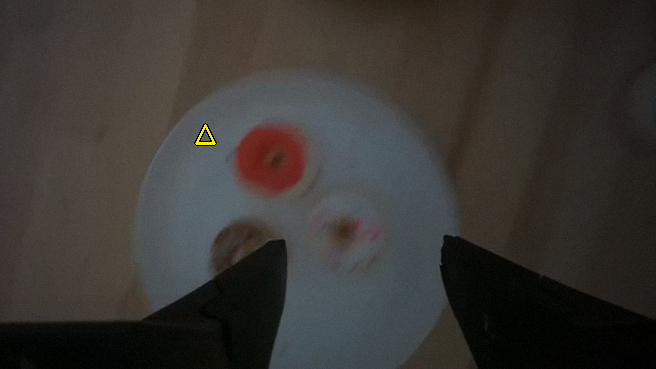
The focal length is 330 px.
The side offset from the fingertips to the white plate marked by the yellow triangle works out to 93 mm to the left.
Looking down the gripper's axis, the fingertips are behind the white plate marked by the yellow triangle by 120 mm.
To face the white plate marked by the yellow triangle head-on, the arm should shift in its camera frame up.
